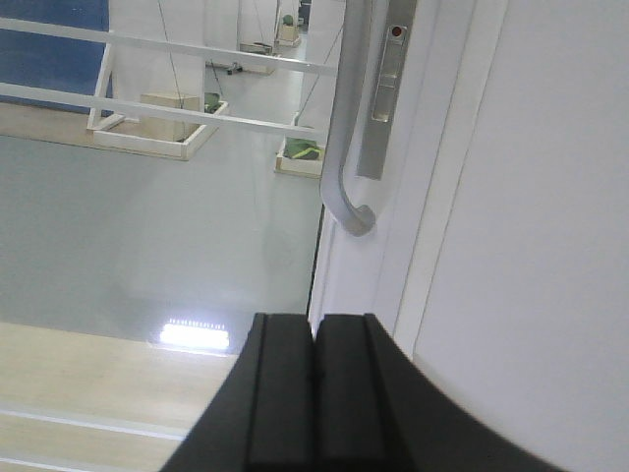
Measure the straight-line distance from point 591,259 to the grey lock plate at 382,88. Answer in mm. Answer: 308mm
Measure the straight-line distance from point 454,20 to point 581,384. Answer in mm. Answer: 469mm
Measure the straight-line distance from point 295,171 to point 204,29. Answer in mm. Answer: 170mm
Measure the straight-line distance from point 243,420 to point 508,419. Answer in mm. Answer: 665mm
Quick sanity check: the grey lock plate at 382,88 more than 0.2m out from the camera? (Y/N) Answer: Y
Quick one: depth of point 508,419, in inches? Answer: 25.3in
